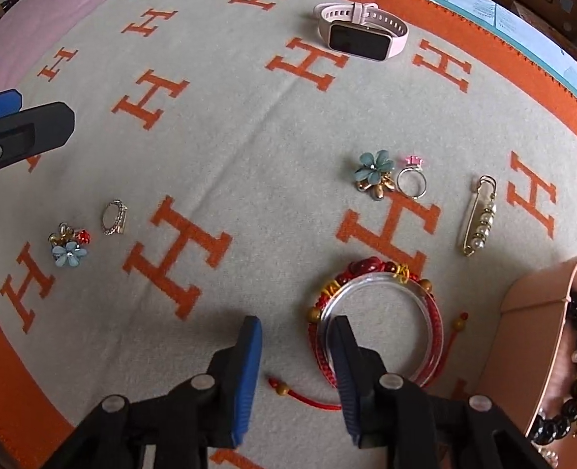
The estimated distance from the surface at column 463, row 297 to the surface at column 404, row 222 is five centimetres.
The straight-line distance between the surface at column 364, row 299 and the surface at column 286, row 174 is seven centimetres.
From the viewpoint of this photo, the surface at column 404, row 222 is fourteen centimetres away.
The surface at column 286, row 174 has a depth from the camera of fifteen centimetres.
